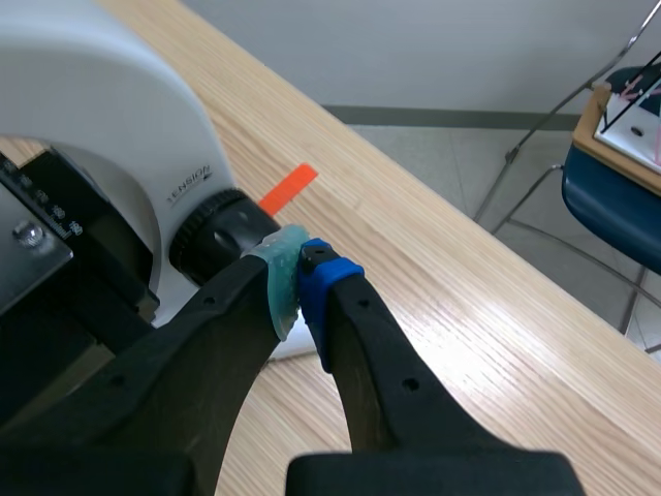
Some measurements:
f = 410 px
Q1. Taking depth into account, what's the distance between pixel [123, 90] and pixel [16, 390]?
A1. 10.5 cm

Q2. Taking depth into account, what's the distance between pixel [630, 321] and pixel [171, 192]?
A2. 139.9 cm

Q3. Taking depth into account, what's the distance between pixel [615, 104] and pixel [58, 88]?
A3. 106.6 cm

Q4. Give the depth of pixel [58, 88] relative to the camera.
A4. 11.4 cm

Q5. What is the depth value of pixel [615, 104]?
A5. 87.9 cm

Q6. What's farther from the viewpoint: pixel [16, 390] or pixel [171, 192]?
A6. pixel [171, 192]

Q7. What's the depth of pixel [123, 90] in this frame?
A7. 13.0 cm

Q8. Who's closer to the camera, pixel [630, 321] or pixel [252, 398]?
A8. pixel [252, 398]

